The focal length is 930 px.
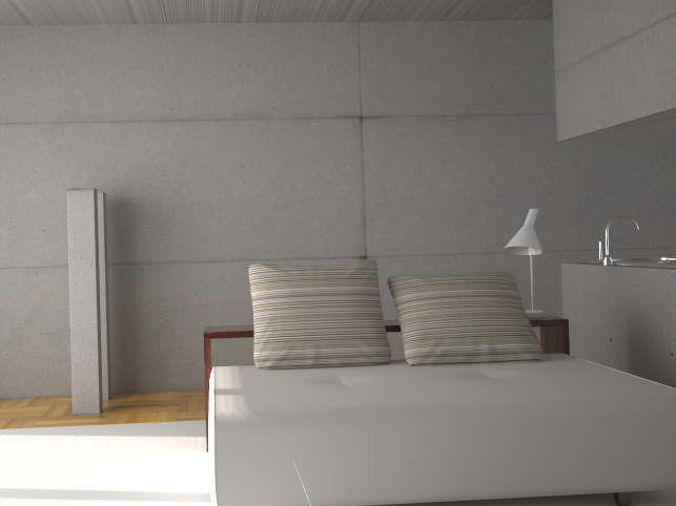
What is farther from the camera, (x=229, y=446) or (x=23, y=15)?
(x=23, y=15)

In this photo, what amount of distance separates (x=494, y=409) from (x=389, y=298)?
13.1 feet

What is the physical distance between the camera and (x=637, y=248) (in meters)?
8.43

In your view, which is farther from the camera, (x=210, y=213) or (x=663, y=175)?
(x=663, y=175)

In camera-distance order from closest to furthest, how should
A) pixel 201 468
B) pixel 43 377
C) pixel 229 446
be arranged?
1. pixel 229 446
2. pixel 201 468
3. pixel 43 377

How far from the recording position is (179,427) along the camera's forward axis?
20.7 feet

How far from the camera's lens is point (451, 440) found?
411 cm

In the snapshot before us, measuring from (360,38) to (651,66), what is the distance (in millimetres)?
2939

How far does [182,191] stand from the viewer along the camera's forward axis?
788 centimetres

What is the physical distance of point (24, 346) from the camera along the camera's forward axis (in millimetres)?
7718

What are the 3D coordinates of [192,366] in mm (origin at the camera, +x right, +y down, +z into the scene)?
(-1240, 973, 7906)

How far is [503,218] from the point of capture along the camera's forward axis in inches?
325

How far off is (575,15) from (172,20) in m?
3.25

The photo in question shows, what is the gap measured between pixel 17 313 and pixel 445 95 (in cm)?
413

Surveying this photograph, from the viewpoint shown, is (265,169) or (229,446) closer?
(229,446)

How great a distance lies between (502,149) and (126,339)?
366cm

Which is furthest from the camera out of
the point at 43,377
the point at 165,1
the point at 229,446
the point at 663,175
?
the point at 663,175

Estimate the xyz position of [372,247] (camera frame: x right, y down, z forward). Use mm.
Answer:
(298, -52, 8103)

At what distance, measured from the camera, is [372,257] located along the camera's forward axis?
26.6 ft

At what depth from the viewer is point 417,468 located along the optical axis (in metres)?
4.09

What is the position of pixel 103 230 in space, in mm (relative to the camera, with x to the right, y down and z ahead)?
(-1903, -183, 7447)

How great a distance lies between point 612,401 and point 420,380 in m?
0.97

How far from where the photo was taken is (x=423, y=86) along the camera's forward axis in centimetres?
815
